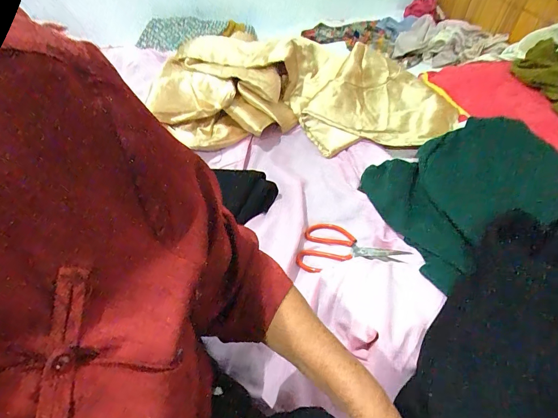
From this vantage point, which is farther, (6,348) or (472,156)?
(472,156)

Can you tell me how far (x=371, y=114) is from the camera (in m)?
0.815

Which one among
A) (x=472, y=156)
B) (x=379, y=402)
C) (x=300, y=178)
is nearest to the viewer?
(x=379, y=402)

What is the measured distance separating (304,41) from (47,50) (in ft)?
2.438

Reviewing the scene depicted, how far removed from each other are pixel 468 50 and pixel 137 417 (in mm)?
1228

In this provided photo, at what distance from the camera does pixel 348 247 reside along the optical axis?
2.072ft

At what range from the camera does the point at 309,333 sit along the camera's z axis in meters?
0.341

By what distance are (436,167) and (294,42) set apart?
44.1 cm

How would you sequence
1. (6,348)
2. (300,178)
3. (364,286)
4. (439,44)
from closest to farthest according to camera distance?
(6,348) → (364,286) → (300,178) → (439,44)

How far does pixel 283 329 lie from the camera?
0.350 meters

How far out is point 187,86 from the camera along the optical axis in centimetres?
83.8

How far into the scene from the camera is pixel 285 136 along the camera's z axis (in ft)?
2.768

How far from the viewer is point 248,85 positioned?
0.775 meters

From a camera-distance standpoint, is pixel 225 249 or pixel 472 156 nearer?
pixel 225 249

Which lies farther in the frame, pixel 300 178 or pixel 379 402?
pixel 300 178

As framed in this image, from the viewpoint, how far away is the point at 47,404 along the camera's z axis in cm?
16.6

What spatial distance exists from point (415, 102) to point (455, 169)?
10.07 inches

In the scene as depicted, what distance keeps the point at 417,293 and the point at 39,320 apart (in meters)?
0.488

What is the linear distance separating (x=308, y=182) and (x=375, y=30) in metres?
0.936

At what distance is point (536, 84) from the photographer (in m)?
0.686

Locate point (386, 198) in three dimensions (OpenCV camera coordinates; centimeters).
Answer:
(22.3, -2.2, 70.5)

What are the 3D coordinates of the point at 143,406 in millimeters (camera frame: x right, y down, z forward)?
(-71, 103, 177)

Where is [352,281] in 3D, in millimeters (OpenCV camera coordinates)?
(119, 118, 549)
